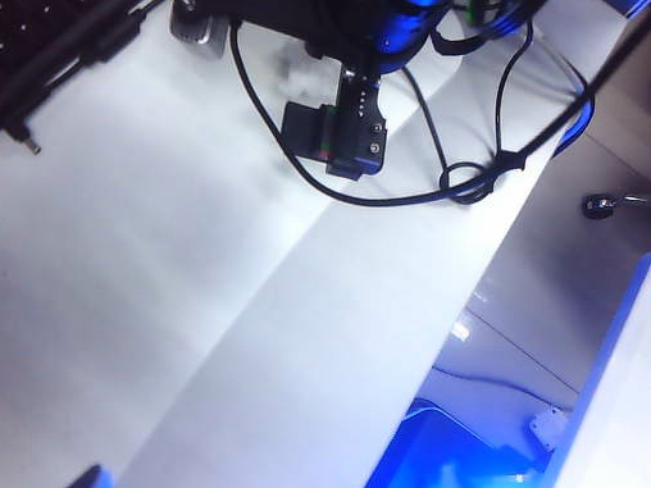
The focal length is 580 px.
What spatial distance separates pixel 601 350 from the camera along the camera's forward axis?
1.665 feet

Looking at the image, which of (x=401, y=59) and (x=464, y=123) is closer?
(x=401, y=59)

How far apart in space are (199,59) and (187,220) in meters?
0.120

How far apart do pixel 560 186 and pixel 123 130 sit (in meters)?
1.291

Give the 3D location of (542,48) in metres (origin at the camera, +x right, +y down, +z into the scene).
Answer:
(0.208, -0.188, 0.556)

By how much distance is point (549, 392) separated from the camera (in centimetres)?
129.6

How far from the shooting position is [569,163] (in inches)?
58.31

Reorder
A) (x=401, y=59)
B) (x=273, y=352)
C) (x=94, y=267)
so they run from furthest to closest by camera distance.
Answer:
(x=273, y=352), (x=94, y=267), (x=401, y=59)

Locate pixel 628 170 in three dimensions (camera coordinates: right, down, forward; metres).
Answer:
(0.791, -0.191, 1.519)

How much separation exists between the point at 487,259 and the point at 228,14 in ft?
0.941

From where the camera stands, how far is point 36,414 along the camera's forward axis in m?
0.326

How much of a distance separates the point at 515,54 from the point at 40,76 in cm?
40.2

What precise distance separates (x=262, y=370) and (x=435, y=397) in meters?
0.899

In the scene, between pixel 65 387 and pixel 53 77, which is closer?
pixel 65 387

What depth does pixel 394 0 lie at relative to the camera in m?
0.257

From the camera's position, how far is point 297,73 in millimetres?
427

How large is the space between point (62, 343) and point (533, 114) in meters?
0.432

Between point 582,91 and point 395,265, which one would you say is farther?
point 582,91

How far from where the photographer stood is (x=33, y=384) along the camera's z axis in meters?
0.330

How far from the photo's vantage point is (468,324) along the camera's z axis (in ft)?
4.249

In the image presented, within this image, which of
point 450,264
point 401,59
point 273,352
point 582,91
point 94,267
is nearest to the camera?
point 401,59

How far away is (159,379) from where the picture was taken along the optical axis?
348 mm

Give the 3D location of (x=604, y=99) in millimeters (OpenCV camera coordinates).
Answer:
(752, -391, 1569)
